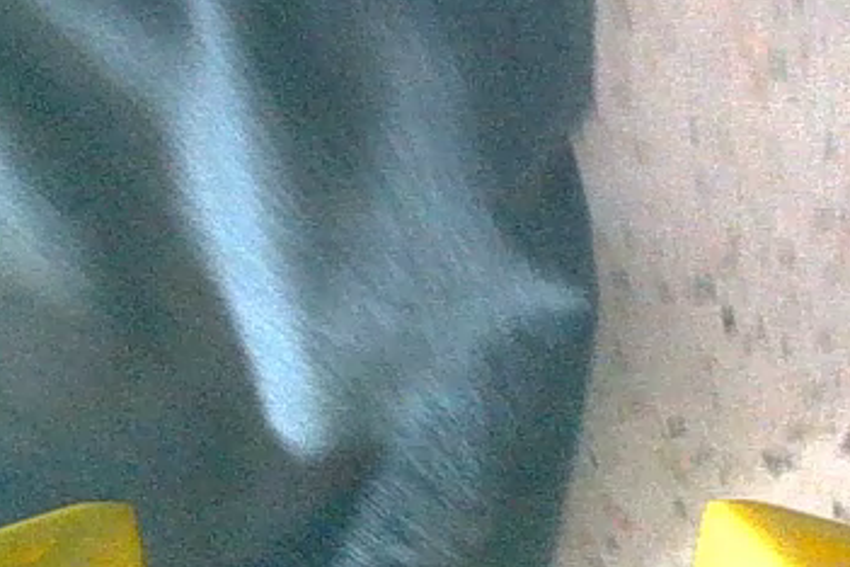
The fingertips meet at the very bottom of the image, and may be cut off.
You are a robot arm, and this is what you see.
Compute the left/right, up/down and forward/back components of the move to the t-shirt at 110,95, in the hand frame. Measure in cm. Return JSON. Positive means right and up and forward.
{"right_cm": -4.0, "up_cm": 3.0, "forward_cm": 4.8}
